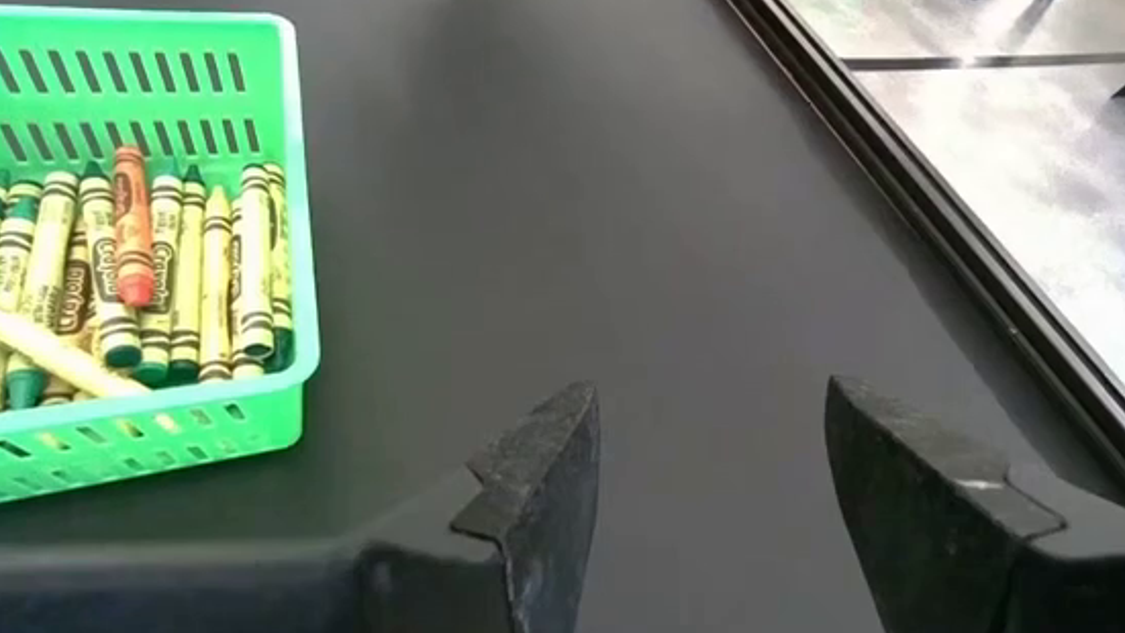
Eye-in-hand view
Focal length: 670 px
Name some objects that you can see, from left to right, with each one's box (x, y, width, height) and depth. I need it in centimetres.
yellow crayon: [6, 172, 74, 236]; 18.9 cm
yellow crayon: [41, 216, 53, 188]; 19.6 cm
yellow crayon: [80, 161, 61, 207]; 18.0 cm
red crayon: [112, 147, 43, 161]; 18.9 cm
yellow crayon: [135, 174, 49, 212]; 22.4 cm
yellow crayon: [167, 165, 39, 219]; 19.5 cm
yellow crayon: [198, 186, 33, 196]; 20.2 cm
yellow crayon: [229, 198, 36, 182]; 19.9 cm
yellow crayon: [233, 165, 41, 194]; 20.0 cm
yellow crayon: [263, 163, 31, 209]; 21.3 cm

